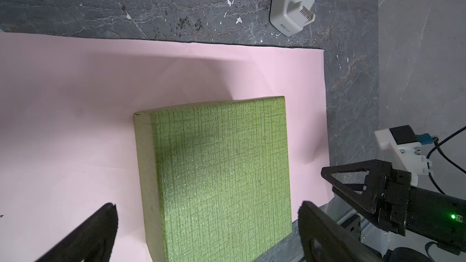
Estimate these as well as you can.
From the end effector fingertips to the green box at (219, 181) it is 4.7 centimetres.
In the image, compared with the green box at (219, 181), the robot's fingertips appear lower.
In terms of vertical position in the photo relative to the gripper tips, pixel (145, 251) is further down.
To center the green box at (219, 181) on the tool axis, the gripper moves 0.9 centimetres to the right and 2.1 centimetres down.
